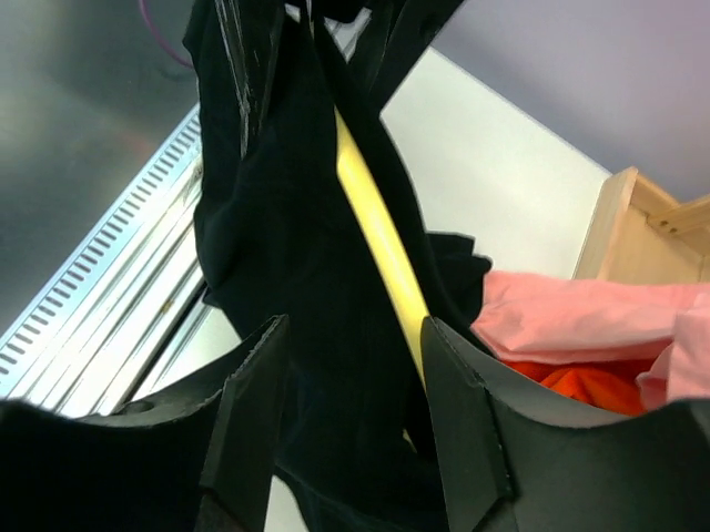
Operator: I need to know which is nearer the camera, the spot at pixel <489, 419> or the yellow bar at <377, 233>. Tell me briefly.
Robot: It looks like the spot at pixel <489, 419> is nearer.
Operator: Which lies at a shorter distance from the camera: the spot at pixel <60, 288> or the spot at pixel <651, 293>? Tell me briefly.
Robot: The spot at pixel <60, 288>, by the look of it.
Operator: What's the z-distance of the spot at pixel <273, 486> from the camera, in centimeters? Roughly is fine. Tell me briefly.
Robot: I'd estimate 47 cm.
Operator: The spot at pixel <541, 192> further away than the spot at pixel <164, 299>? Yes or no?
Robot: Yes.
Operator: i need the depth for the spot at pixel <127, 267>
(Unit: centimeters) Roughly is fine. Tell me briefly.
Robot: About 48 cm.
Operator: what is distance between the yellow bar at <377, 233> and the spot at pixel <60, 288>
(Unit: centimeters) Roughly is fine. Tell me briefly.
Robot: I'd say 44 cm.
